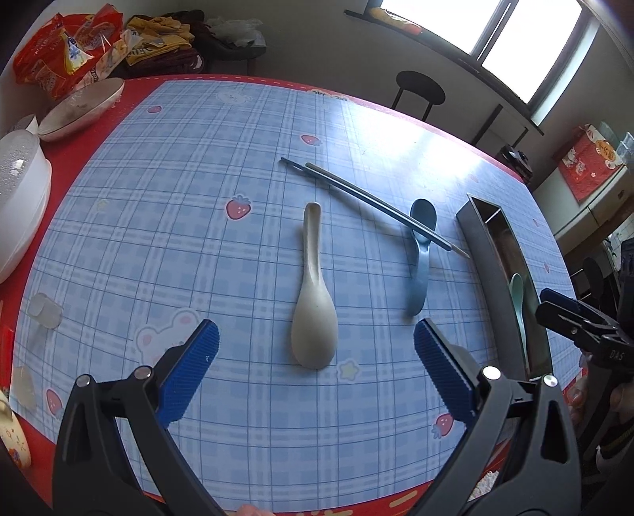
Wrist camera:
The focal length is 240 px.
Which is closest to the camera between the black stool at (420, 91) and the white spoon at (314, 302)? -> the white spoon
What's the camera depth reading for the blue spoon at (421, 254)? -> around 238 mm
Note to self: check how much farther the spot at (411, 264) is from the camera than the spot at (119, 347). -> around 117 mm
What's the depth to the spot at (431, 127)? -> around 498 mm
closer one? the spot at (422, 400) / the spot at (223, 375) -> the spot at (223, 375)
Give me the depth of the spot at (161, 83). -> around 329 mm
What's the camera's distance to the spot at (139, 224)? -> around 190 mm
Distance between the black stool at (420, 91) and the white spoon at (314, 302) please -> around 1140 mm
